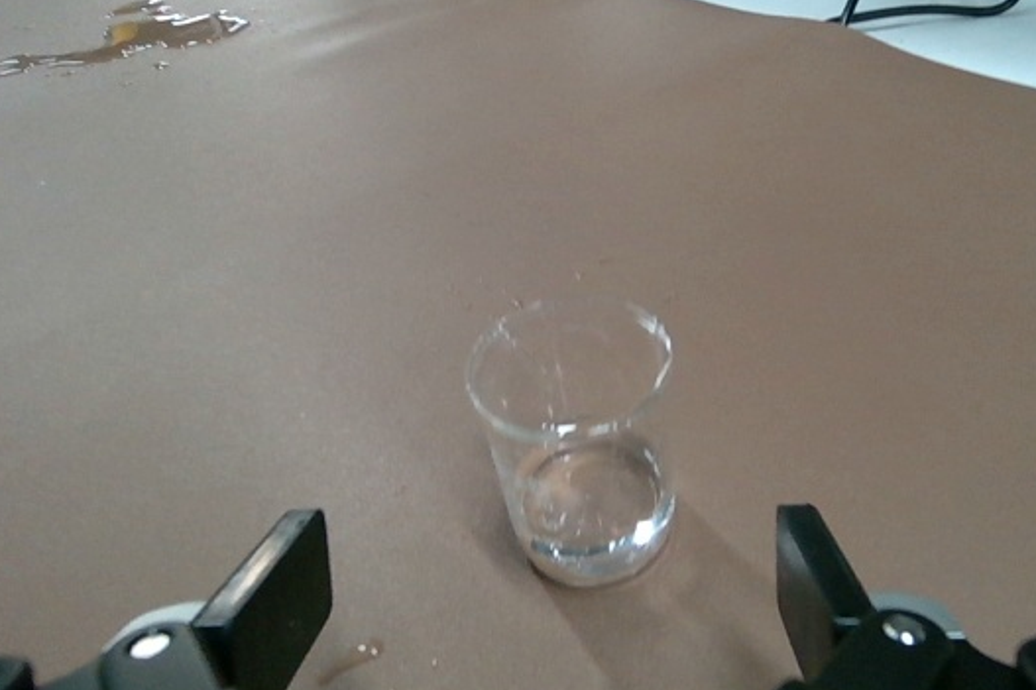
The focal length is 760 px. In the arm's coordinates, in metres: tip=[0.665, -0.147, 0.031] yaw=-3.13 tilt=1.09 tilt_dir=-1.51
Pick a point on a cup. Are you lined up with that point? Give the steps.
Cup: at (569, 374)
Where the gripper would land, going straight down: (578, 617)
Error right in the picture ≈ -0.001 m
Error up in the picture ≈ 0.069 m
Picture right, in the arm's axes = (cos(yaw), sin(yaw)) = (cos(-3.13), sin(-3.13)) = (-1.000, -0.012)
Picture up, in the arm's axes = (-sin(yaw), cos(yaw)) = (0.012, -1.000)
Move = error right × picture right + error up × picture up = -0.001 × (-1.000, -0.012) + 0.069 × (0.012, -1.000) = (0.002, -0.069) m
New position = tip + move = (0.665, -0.147) + (0.002, -0.069) = (0.667, -0.216) m
Distance to move = √(0.002² + (-0.069)²) = 0.069 m
Lined up (within 0.02 m)? 0.069 ≥ 0.02, so no
